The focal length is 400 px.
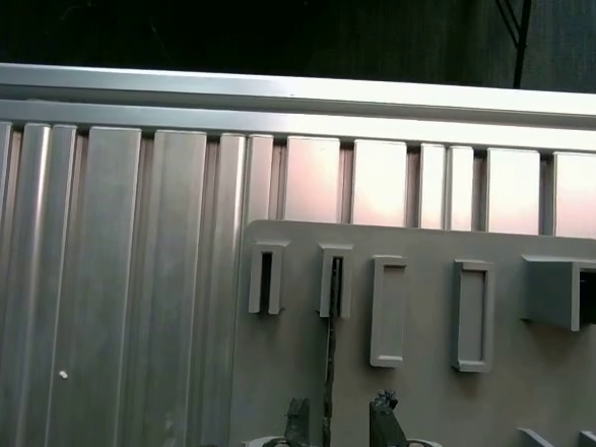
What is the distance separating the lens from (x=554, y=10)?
108.5 centimetres

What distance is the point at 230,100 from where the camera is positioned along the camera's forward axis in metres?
0.242

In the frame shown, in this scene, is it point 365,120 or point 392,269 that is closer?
point 392,269

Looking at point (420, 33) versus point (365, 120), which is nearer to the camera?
point (365, 120)

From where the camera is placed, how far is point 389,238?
227 millimetres

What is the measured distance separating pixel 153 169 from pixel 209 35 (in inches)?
38.71

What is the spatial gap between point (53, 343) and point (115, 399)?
48mm

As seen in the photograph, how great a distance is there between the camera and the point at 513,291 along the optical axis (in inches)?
8.87

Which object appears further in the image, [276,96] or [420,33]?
[420,33]

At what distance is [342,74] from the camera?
107.3cm

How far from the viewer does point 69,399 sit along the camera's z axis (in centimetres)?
22.8

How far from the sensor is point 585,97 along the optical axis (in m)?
0.239

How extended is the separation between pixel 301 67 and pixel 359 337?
38.49 inches

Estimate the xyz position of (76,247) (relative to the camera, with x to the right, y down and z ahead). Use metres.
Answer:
(-0.129, 0.014, 0.235)

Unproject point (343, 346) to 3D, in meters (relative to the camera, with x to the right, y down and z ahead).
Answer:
(0.026, 0.069, 0.223)

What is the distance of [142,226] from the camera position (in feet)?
0.774

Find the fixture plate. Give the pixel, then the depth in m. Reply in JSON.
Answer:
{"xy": [424, 391], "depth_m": 0.221}

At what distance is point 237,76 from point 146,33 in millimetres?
1017
